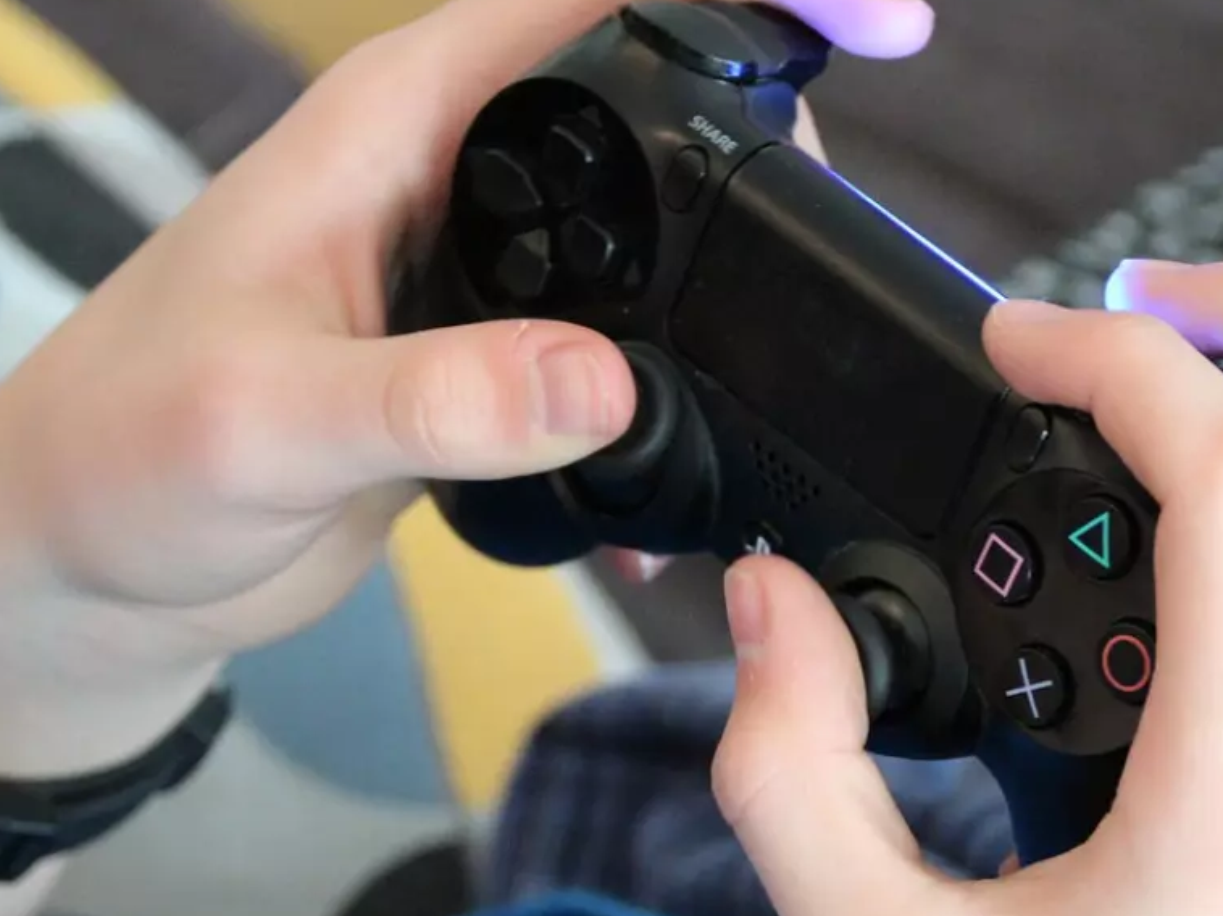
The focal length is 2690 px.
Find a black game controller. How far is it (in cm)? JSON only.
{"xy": [801, 395], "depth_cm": 39.9}
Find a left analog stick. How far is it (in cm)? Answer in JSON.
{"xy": [636, 442], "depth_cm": 40.8}
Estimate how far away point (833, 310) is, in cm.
39.4
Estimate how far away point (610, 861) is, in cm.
54.4
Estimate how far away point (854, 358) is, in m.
0.393
